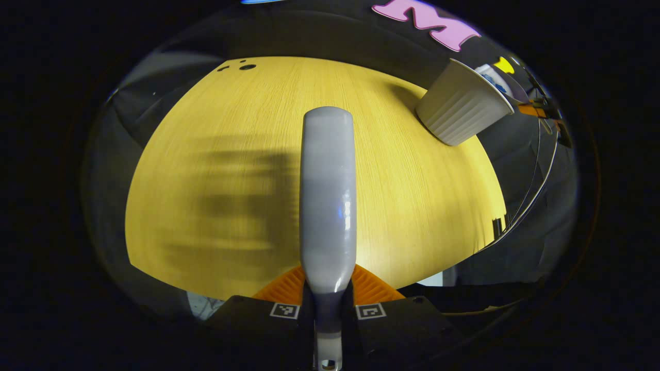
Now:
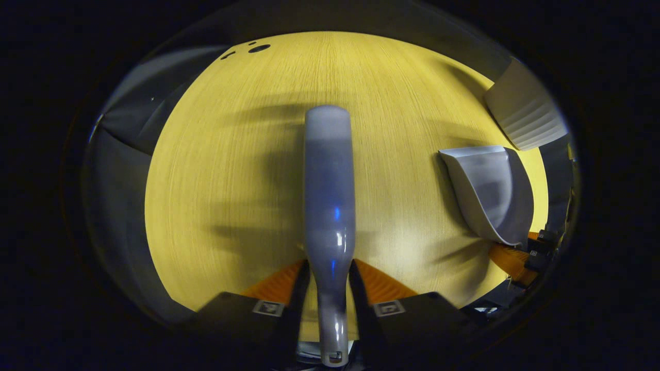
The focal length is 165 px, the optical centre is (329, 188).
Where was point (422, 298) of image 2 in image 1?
on the gripper
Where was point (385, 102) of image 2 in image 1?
hidden
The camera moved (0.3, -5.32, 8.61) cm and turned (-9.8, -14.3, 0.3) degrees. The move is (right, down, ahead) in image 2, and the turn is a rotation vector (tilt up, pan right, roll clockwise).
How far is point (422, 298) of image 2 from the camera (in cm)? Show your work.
Match in image 1: it moves with the camera, so can't triangulate
Estimated depth ~ 6.2 cm
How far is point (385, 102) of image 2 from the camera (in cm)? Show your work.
Match in image 1: hidden, so can't triangulate
Estimated depth ~ 17.1 cm
